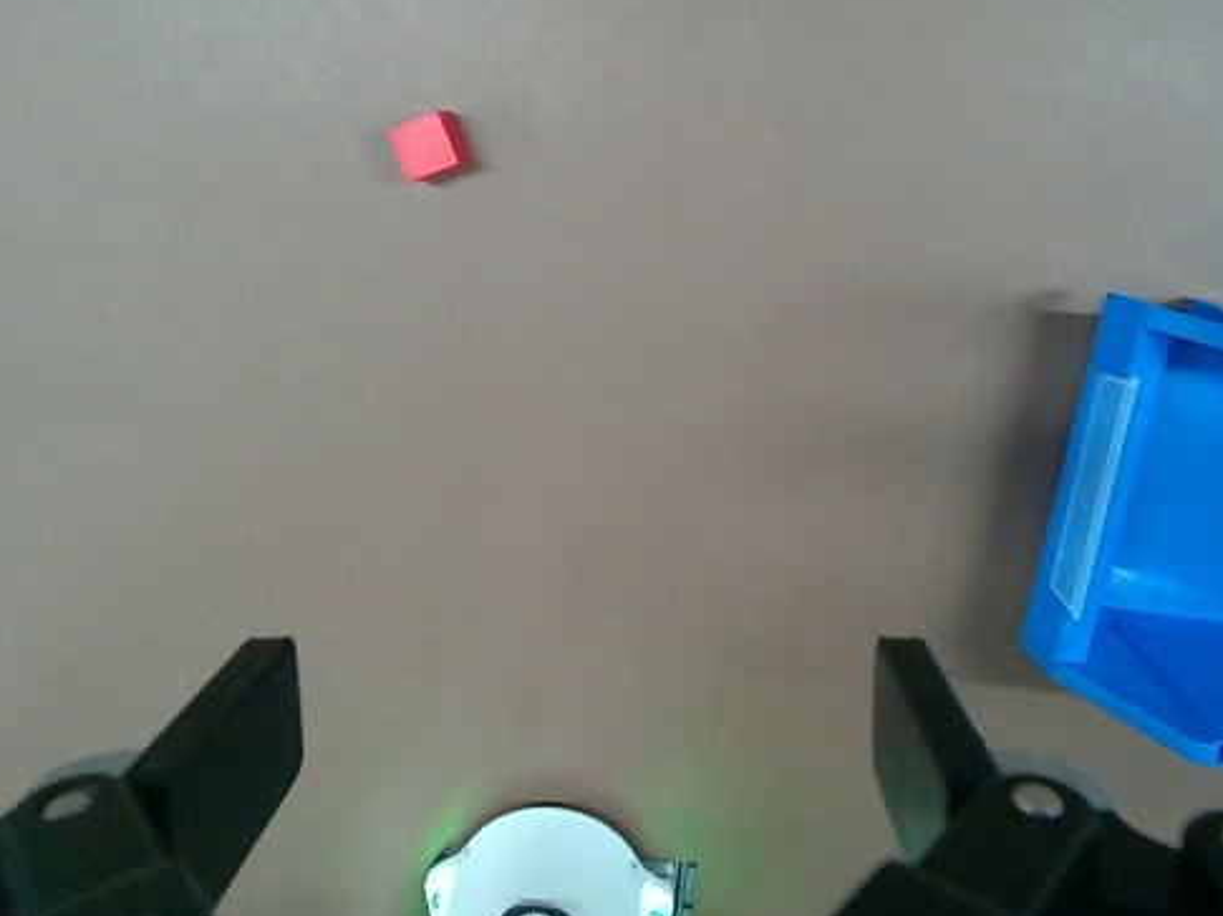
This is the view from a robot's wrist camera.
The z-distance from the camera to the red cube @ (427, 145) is 604 millimeters.
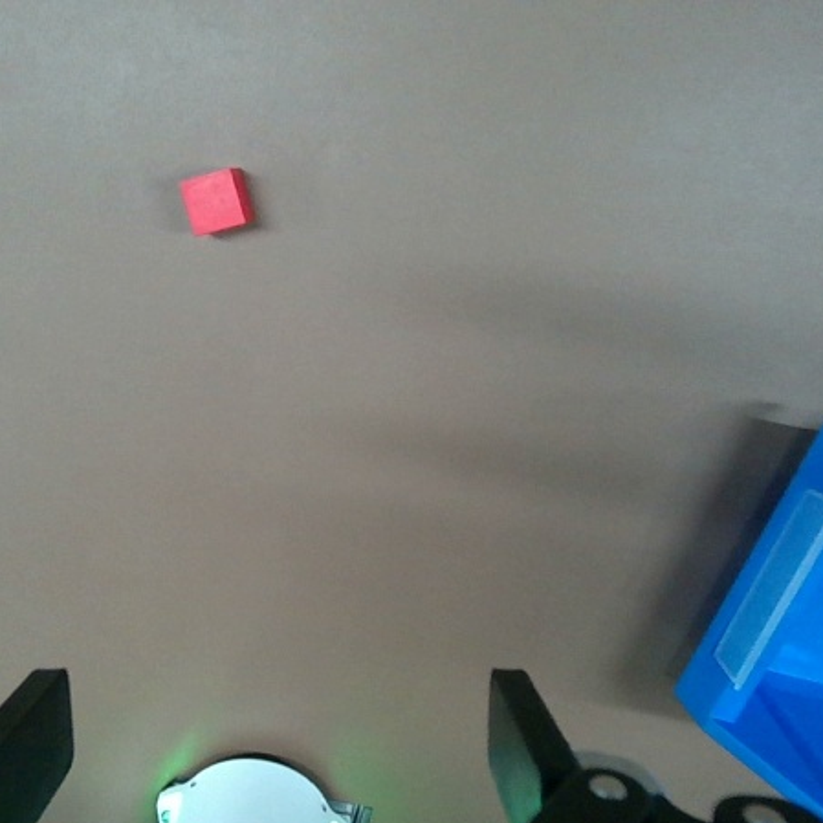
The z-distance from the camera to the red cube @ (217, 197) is 447 millimeters.
